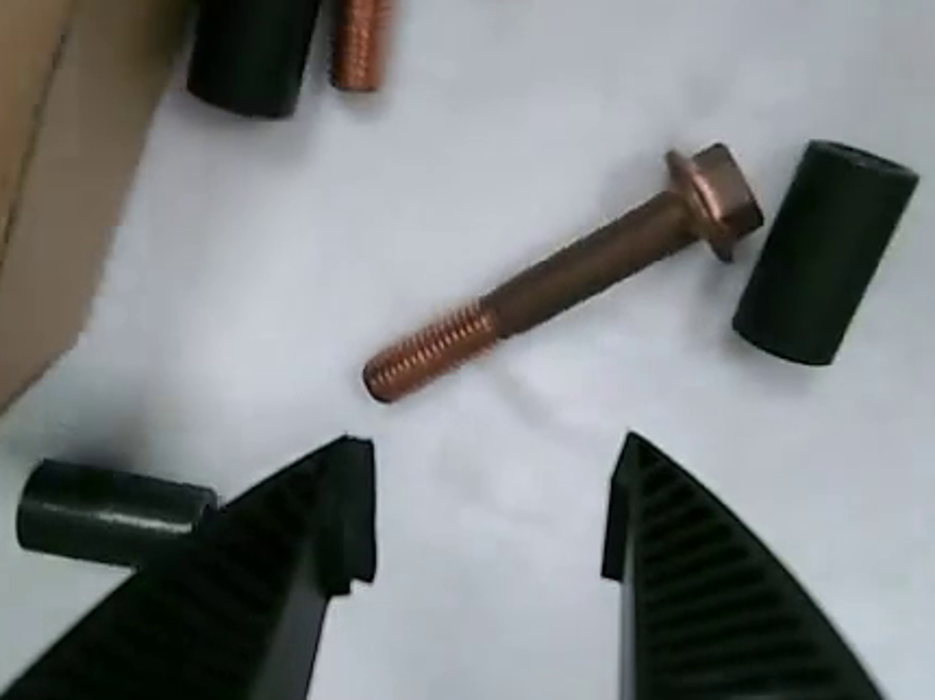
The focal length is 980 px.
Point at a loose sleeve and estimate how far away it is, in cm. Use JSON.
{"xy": [823, 251], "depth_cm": 16.6}
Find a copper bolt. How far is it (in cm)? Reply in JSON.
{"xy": [568, 270], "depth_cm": 17.7}
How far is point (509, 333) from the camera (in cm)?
18.5
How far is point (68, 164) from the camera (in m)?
0.15
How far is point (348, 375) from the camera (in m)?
0.20
